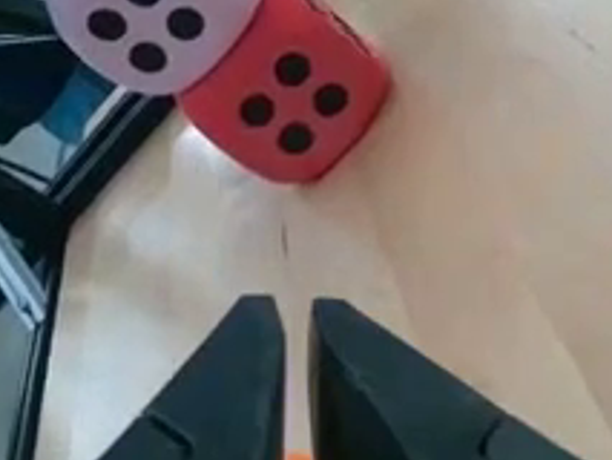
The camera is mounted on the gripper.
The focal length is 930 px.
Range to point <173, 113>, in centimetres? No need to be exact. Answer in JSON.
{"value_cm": 73}
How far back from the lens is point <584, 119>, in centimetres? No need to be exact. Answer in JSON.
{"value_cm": 34}
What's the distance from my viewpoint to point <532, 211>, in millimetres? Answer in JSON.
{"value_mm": 336}
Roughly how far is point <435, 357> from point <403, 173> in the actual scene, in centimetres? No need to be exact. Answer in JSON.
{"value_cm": 11}
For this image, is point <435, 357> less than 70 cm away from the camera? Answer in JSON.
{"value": true}
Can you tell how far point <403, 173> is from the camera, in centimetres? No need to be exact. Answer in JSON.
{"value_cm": 41}
